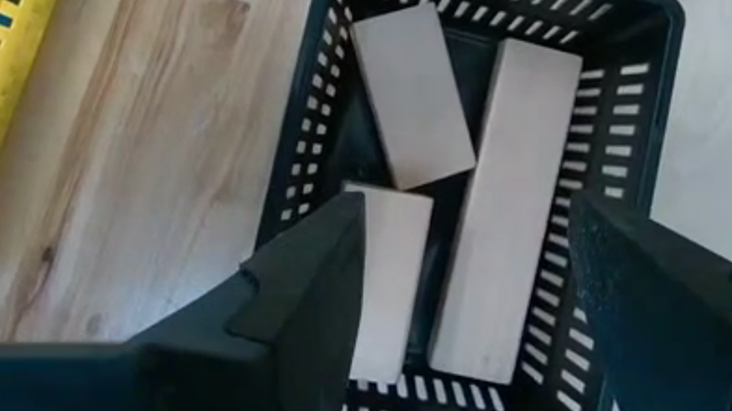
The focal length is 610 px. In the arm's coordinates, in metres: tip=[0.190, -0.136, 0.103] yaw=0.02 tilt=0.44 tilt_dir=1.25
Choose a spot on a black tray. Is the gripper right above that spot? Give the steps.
Black tray: at (637, 112)
Spot straight below the gripper: (409, 192)
Gap right in the image ≈ 0.073 m
Gap up in the image ≈ 0.026 m
Image right, in the arm's axes = (cos(yaw), sin(yaw)) = (cos(0.02), sin(0.02)) = (1.000, 0.020)
Image up, in the arm's axes = (-sin(yaw), cos(yaw)) = (-0.020, 1.000)
Move = gap right × image right + gap up × image up = 0.073 × (1.000, 0.020) + 0.026 × (-0.020, 1.000) = (0.072, 0.027) m
Target = tip + move = (0.190, -0.136) + (0.072, 0.027) = (0.262, -0.109) m
Distance to move = √(0.072² + 0.027²) = 0.077 m
Lined up (within 0.02 m)? 0.077 ≥ 0.02, so no
